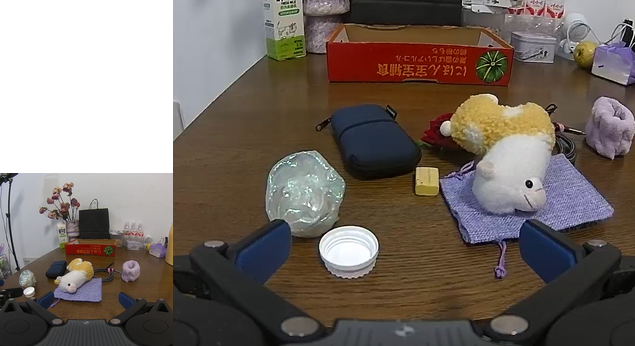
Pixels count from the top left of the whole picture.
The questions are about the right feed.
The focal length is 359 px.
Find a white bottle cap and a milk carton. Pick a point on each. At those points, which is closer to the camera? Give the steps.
White bottle cap: at (349, 251), depth ~ 23.5 cm
Milk carton: at (282, 17), depth ~ 72.6 cm
Depths: 23.5 < 72.6
Closer: white bottle cap
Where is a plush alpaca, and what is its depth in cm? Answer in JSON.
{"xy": [503, 160], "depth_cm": 28.2}
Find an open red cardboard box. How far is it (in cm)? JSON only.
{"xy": [420, 64], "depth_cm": 60.6}
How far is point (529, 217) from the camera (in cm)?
28.1
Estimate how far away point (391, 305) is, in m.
0.213
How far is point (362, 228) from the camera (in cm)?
25.5
